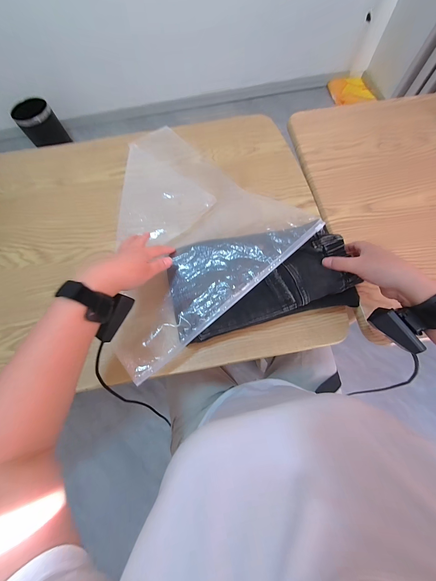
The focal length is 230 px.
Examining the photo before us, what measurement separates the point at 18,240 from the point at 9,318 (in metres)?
0.178

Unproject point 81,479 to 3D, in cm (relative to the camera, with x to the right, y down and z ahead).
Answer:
(-55.2, 76.1, 91.1)

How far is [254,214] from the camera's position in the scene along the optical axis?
0.466 metres

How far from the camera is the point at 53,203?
513mm

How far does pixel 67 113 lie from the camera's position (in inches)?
69.15

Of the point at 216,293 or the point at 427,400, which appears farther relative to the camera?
the point at 427,400

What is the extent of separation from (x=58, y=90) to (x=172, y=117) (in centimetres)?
85.6

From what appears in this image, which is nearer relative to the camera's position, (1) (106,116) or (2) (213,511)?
(2) (213,511)

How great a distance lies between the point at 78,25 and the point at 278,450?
2.478 meters

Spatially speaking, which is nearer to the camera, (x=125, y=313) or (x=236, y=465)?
(x=236, y=465)

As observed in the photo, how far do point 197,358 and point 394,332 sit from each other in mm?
297

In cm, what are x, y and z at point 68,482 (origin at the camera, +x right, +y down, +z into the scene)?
(-59.2, 76.0, 89.3)

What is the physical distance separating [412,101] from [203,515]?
2.946 feet

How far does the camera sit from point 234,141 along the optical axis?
0.543 m

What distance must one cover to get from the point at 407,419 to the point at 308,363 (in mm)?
886

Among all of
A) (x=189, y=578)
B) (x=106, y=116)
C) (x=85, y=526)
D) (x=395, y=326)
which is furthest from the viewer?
(x=106, y=116)

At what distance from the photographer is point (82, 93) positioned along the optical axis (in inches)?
66.70

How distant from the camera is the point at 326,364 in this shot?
0.566 m

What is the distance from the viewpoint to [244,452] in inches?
8.74

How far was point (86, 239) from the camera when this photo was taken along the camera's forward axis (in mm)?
478

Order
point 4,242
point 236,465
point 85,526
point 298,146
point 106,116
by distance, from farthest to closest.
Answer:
point 106,116, point 85,526, point 298,146, point 4,242, point 236,465

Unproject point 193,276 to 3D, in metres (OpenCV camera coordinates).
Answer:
(-0.042, -0.024, 0.386)

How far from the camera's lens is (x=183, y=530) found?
0.559ft
